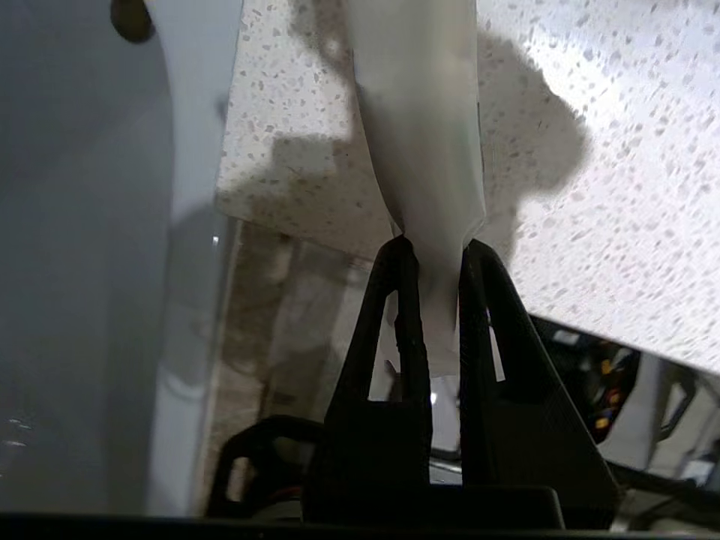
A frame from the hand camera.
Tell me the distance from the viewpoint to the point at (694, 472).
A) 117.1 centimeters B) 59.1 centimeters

A

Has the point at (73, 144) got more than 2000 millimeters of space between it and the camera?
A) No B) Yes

A

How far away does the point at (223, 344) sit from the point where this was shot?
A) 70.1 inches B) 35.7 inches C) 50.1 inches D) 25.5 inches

D

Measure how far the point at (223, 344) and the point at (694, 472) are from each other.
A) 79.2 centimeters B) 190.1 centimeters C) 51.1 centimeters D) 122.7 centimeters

D

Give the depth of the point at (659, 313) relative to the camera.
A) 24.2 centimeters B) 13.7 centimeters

A

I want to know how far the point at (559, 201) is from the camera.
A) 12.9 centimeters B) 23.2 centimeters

B

